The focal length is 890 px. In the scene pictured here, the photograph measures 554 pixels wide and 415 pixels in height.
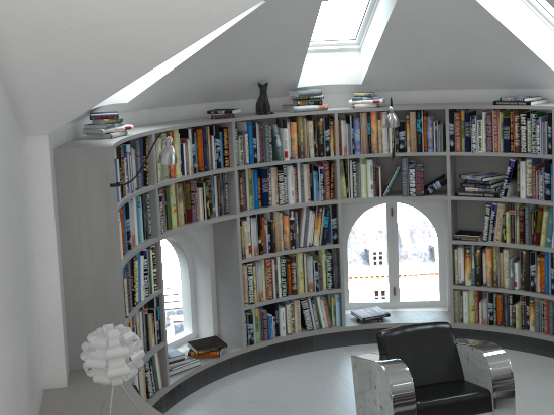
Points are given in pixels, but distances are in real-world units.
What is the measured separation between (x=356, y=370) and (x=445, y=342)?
618 mm

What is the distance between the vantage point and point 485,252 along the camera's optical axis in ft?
24.6

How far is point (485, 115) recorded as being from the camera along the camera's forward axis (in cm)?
727

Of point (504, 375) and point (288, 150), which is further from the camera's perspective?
point (288, 150)

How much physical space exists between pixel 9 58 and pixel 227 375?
393 cm

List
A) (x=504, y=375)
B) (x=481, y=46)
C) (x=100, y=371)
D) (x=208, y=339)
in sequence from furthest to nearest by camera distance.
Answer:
(x=208, y=339), (x=481, y=46), (x=504, y=375), (x=100, y=371)

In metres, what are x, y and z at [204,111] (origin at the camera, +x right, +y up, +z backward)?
(-0.59, 0.79, -7.30)

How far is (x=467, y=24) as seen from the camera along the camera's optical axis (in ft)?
21.9

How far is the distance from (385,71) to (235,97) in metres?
1.28

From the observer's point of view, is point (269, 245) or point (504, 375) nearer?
point (504, 375)

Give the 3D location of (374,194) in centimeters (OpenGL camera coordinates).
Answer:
(84, 11, -768)

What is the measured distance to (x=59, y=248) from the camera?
5.37m

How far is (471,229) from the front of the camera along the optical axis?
780cm

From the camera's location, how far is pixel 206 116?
24.0ft

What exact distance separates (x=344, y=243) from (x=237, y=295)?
129cm

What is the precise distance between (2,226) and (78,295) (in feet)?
5.49

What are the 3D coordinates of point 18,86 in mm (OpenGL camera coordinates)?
(-1241, 587, -4343)

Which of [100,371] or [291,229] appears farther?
[291,229]

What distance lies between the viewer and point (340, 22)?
20181 millimetres

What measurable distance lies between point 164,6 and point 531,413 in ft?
13.5

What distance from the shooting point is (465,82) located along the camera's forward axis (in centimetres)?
750

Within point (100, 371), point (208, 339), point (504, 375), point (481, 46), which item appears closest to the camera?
point (100, 371)

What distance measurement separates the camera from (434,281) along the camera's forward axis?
34.0 metres
